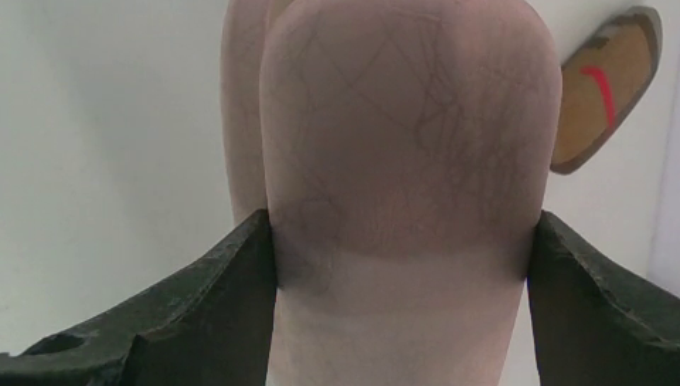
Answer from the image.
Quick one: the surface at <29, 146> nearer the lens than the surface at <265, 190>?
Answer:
No
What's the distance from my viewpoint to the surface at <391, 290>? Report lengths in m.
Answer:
~0.130 meters
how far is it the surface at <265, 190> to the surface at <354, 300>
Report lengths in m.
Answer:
~0.031 meters
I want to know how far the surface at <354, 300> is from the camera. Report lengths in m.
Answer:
~0.133 meters
